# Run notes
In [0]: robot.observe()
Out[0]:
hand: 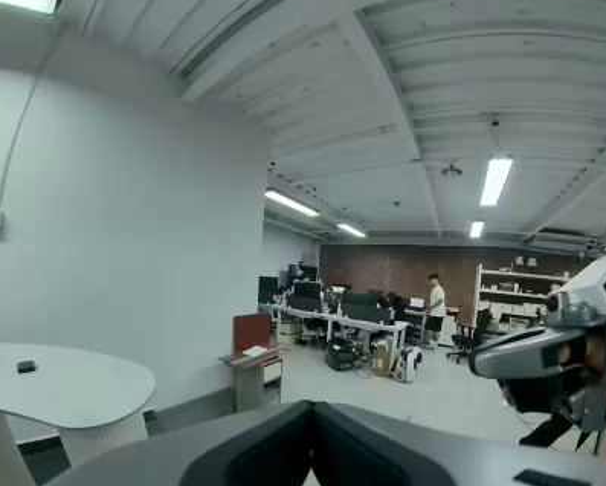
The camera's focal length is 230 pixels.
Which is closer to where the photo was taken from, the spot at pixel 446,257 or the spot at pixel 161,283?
spot at pixel 161,283

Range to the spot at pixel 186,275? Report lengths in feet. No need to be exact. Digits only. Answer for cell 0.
5

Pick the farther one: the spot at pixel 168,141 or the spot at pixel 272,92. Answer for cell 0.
spot at pixel 272,92

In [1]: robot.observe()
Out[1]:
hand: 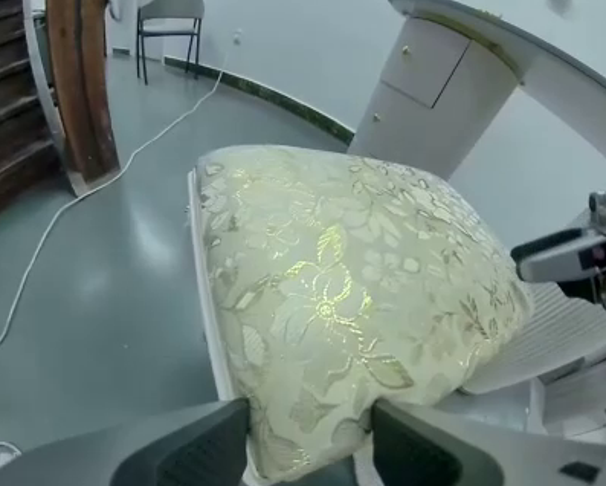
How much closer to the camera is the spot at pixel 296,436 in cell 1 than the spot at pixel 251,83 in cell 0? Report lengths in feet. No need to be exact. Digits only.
6

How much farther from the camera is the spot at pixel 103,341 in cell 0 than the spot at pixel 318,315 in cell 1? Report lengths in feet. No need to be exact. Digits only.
3

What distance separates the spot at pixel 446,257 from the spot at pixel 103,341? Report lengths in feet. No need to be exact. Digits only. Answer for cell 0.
19

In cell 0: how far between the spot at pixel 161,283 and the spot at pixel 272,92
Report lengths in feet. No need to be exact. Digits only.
6

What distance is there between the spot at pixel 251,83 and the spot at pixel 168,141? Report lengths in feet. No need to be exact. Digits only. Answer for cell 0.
3

